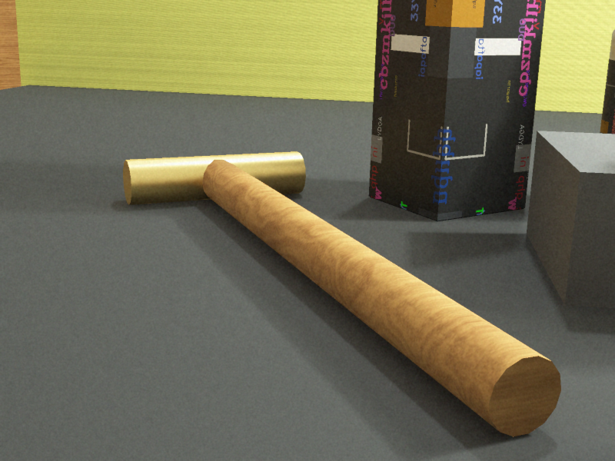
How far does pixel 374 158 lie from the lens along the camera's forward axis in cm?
51.3

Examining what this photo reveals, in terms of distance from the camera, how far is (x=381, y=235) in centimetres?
43.8

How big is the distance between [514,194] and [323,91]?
0.581 m

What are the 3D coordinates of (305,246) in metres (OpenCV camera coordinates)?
(-0.001, 0.007, 0.349)

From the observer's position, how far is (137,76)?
3.584 ft

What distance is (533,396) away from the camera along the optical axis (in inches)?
9.17

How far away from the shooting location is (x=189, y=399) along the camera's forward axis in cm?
25.3

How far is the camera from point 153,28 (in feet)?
3.512

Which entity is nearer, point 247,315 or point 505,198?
point 247,315

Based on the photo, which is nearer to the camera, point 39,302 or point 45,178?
point 39,302

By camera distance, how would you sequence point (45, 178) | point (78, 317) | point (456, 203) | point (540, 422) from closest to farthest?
point (540, 422) → point (78, 317) → point (456, 203) → point (45, 178)

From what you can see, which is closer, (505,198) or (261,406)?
(261,406)

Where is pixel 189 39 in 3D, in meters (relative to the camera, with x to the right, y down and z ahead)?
(-0.154, -0.249, 1.064)

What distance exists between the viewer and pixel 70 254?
392 mm

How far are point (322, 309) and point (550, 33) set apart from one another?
74.9 cm

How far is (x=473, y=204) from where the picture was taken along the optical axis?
0.480 m

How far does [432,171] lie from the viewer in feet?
1.530

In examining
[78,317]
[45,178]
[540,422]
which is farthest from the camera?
[45,178]

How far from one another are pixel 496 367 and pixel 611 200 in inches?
5.16

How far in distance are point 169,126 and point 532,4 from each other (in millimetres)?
422

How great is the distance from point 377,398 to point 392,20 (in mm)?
287

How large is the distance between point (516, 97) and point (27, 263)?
286mm

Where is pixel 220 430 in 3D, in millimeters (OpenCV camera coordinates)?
(-25, 58, 235)
